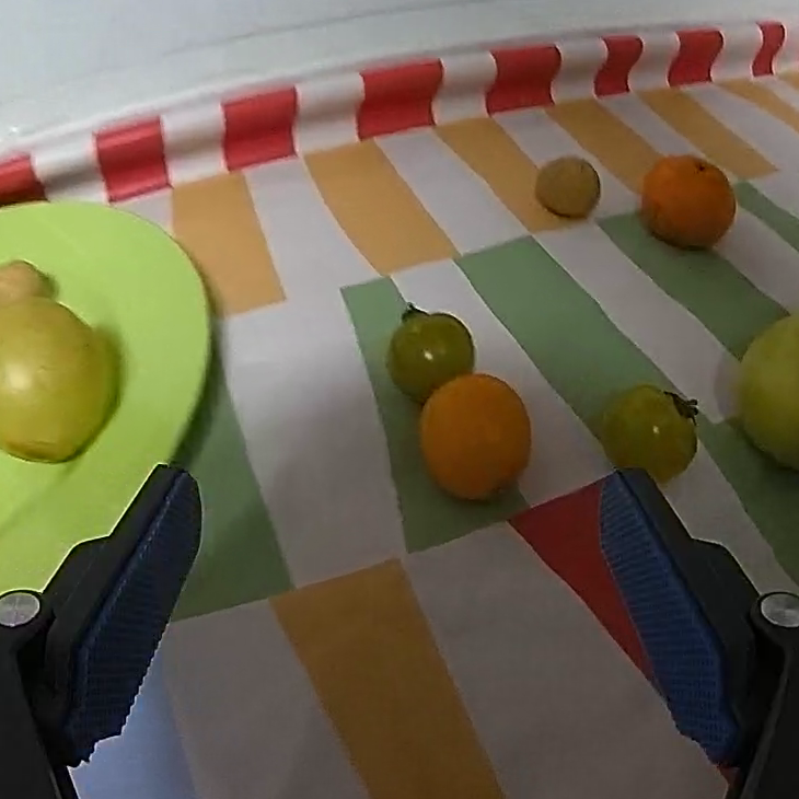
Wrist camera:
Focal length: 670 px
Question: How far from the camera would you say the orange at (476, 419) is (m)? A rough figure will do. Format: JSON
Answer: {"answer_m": 0.18}

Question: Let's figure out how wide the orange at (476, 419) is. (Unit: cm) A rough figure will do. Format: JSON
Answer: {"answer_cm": 3}

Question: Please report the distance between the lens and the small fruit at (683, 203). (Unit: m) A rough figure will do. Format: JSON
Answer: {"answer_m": 0.26}

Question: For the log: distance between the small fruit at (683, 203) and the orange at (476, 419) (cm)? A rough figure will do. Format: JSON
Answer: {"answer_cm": 15}

